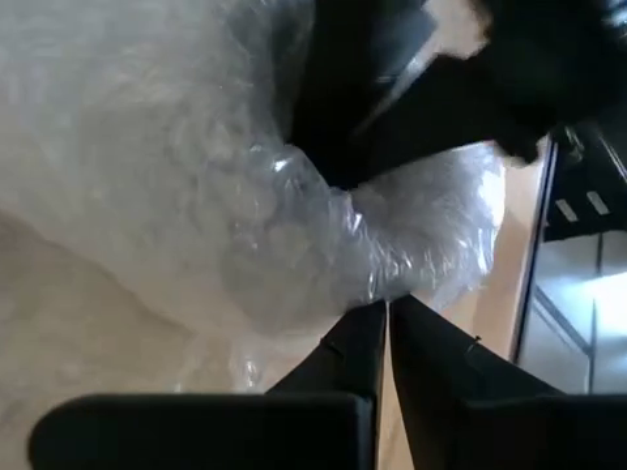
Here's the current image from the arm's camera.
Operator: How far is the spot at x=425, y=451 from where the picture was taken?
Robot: Approximately 7.2 cm.
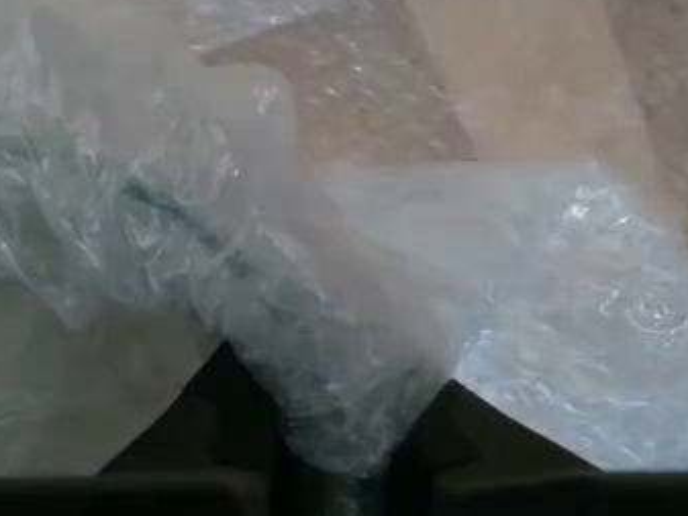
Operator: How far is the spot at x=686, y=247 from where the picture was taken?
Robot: Approximately 22.8 cm.
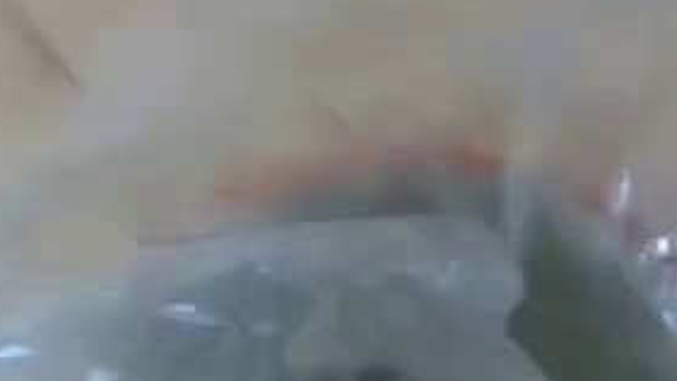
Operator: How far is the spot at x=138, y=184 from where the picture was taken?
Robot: Approximately 20.9 cm.
